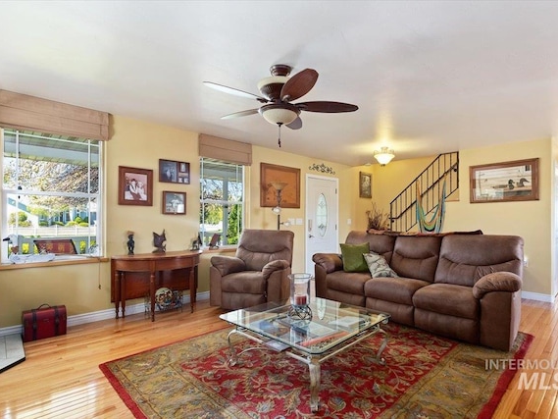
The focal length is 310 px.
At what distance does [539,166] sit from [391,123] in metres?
2.49

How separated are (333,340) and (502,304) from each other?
64.2 inches

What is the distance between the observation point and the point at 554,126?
12.1 ft

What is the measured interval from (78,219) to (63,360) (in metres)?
1.61

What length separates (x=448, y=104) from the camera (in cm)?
311

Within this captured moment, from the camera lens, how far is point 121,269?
3.51 meters

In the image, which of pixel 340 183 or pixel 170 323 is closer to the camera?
pixel 170 323

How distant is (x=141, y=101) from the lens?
326 cm

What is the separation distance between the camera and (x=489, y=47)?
2054 mm

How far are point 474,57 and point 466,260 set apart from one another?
2.09m

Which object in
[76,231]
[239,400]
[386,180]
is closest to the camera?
[239,400]

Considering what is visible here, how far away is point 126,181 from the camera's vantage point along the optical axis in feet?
12.6

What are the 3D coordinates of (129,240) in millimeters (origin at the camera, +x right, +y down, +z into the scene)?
(-1786, 378, 3787)

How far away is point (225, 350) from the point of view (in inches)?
106

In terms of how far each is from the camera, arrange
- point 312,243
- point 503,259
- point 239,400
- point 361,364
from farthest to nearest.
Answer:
point 312,243, point 503,259, point 361,364, point 239,400

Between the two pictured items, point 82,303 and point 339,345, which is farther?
point 82,303

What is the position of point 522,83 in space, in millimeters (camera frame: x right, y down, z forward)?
(2111, -1088, 2576)

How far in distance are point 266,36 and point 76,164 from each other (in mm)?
2793

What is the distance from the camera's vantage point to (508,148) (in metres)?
4.60

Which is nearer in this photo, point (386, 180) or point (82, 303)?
point (82, 303)

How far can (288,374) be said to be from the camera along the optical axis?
226 centimetres

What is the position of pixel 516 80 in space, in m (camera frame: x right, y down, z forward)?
(2.02, -1.09, 2.53)

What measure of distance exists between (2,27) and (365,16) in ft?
7.48
